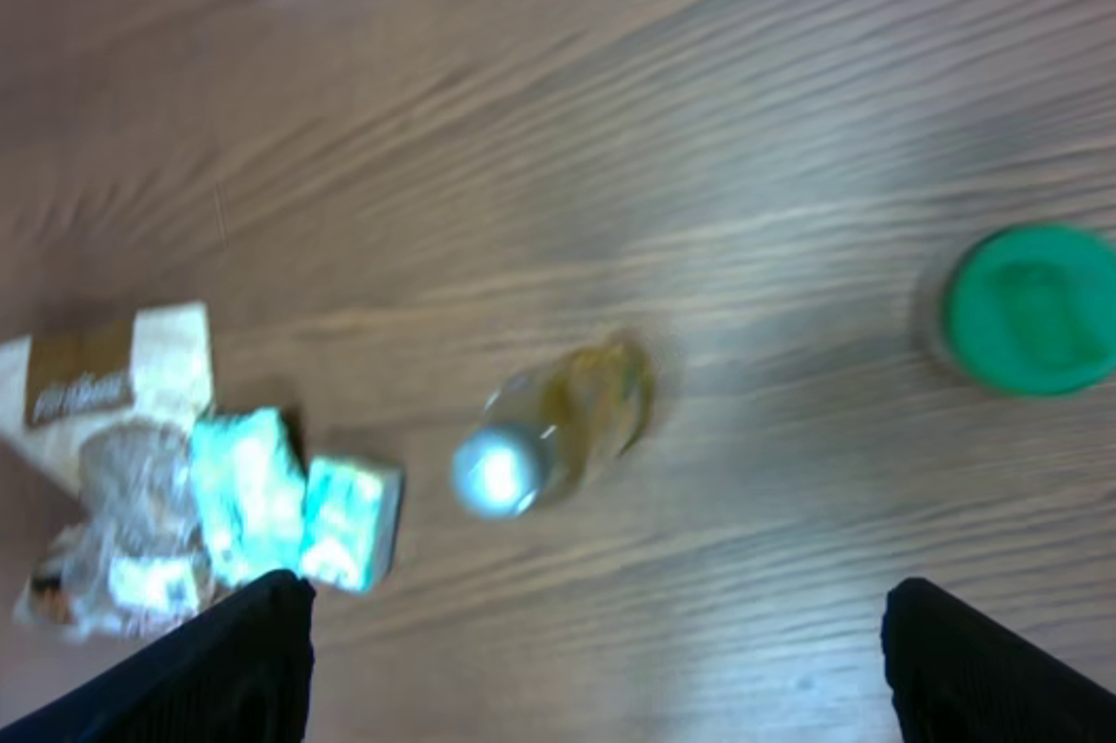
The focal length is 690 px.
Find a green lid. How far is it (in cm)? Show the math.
Position in the image: (1040, 301)
Endpoints: (1042, 223), (1042, 394)
Size in pixels = 394 - 223 = 171 px
Actual size: about 6.4 cm
Distance from the camera = focal length * actual size / size in pixels = 690 * 6.4 / 171 = 25.8 cm
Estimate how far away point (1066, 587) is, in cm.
33.8
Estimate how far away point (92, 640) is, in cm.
51.8
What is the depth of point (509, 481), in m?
0.23
